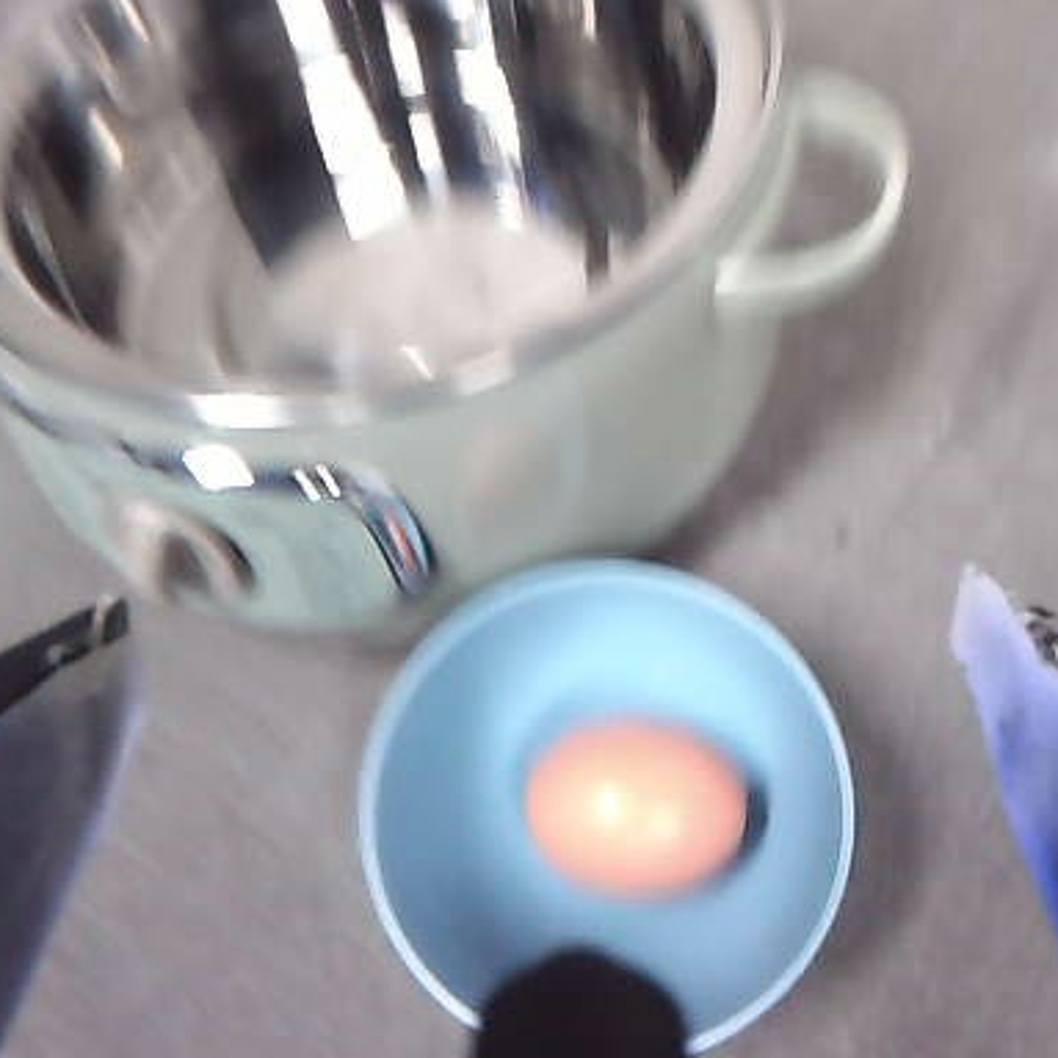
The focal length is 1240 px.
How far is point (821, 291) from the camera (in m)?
0.312
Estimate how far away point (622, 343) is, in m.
0.298
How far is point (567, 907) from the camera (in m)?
0.335
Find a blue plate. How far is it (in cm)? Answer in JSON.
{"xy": [567, 645], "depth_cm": 35.3}
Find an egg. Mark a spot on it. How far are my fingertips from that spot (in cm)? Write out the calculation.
Where the fingertips would meet: at (559, 631), depth ≈ 13.4 cm
Egg: at (633, 802), depth ≈ 32.1 cm
Forward = object depth - fingertip depth = 32.1 - 13.4 = 18.7 cm
Right of the fingertips ≈ 1.9 cm
Down from the fingertips ≈ 8.0 cm
Distance = √(forward² + right² + down²) = √(18.7² + 1.9² + 8.0²) = 20.4 cm
